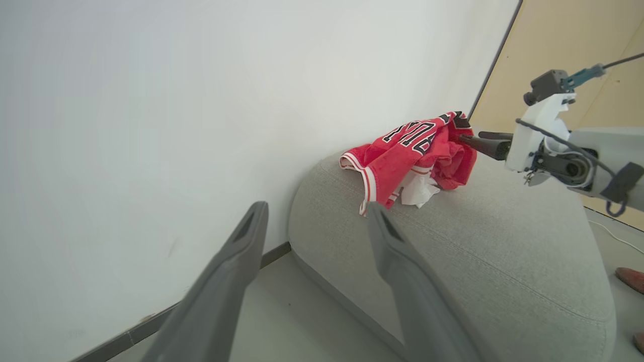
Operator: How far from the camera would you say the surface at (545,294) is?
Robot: Looks like 12.0 inches.
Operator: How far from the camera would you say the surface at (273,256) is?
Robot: Looks like 26.1 inches.
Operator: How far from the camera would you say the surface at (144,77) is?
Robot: Looks like 11.0 inches.
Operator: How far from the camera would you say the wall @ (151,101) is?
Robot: Looks like 11.7 inches.
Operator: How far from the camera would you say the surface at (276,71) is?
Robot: Looks like 16.1 inches.
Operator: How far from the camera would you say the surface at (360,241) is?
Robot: Looks like 17.5 inches.
